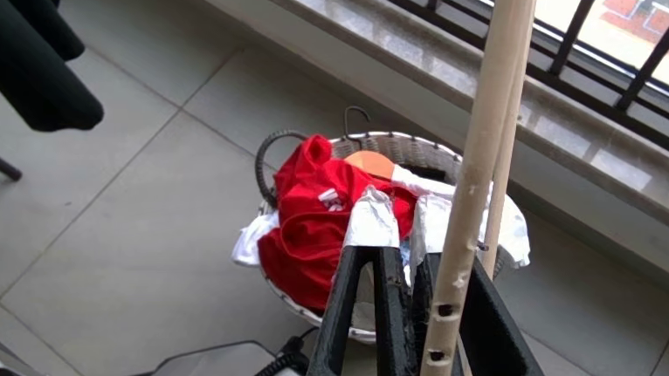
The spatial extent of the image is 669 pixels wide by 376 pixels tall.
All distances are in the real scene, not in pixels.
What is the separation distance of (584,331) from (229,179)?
2.743ft

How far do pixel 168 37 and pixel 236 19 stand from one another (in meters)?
0.205

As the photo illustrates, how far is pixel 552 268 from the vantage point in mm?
1163

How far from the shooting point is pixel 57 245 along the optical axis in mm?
1294

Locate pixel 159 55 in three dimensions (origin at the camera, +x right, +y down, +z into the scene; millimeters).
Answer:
(-447, -338, 1506)

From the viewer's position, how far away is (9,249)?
130.0cm

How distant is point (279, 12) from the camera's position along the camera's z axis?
4.201 ft

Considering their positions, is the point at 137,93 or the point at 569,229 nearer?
the point at 569,229

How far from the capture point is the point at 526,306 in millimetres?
1140

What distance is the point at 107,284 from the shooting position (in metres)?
1.242

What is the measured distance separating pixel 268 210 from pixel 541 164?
1.694 ft

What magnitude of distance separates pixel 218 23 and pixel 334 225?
36.34 inches

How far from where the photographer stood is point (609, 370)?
42.14 inches

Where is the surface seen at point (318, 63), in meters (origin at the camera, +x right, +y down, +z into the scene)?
(-0.036, -0.285, 1.337)

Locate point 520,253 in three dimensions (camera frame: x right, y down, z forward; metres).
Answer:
(0.272, 0.095, 0.821)

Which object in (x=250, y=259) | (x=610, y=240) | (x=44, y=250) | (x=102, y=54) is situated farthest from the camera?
(x=102, y=54)

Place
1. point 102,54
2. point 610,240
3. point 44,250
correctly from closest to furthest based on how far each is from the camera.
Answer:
point 610,240, point 44,250, point 102,54

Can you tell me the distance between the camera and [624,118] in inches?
37.30

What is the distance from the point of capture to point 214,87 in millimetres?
1447

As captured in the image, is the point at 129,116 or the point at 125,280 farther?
the point at 129,116

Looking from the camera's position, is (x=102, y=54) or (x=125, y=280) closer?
(x=125, y=280)

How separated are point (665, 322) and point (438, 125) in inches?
23.71

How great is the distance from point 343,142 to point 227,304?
0.464 meters
